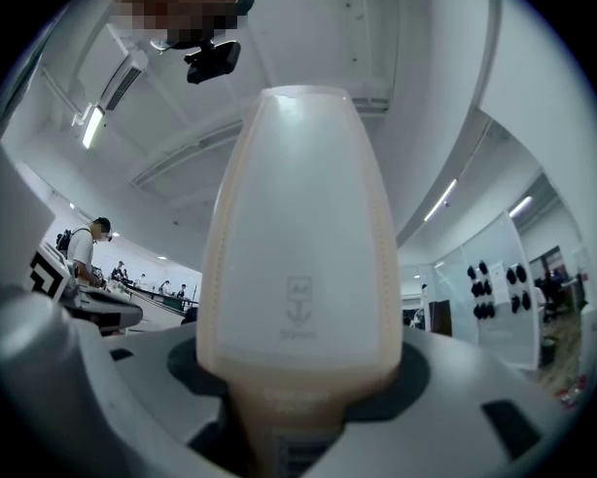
1. Tell which is farther away: pixel 420,189 or pixel 231,128.
Pixel 231,128.
2. Along the optical axis, what's the offset from pixel 426,190 to pixel 184,133? Answer in m.
Roughly 0.57 metres.
3. Less than 2 metres from the camera: is that where pixel 417,142 is? Yes or no?
yes
4. which is nearer, pixel 188,248 or pixel 200,149
The closer one is pixel 200,149.
5. How far apart, point to point, are pixel 420,189 and pixel 417,142? Answer in m.
roughly 0.48 metres
